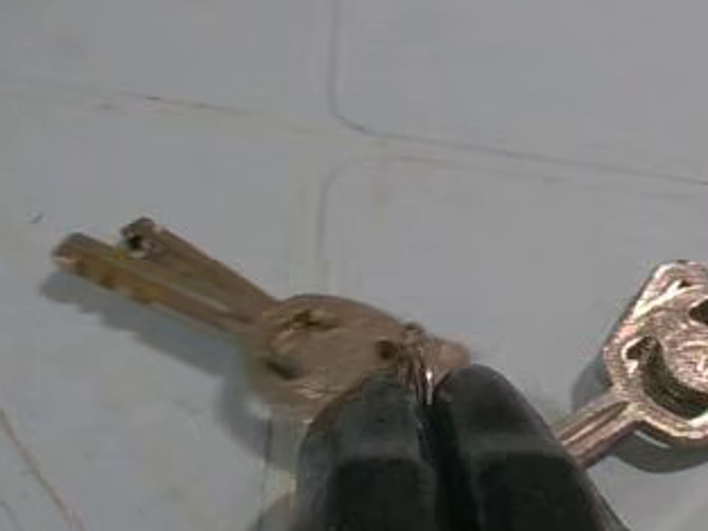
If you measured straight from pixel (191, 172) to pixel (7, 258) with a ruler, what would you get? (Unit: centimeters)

2.9 centimeters

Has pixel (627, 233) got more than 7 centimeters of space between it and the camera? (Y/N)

Y

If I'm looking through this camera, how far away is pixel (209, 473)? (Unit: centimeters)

10.8 centimeters

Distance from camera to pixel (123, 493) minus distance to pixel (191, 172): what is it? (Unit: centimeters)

-3.3 centimeters

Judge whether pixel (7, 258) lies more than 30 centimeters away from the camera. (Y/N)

N

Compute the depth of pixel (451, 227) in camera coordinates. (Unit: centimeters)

13.7 centimeters

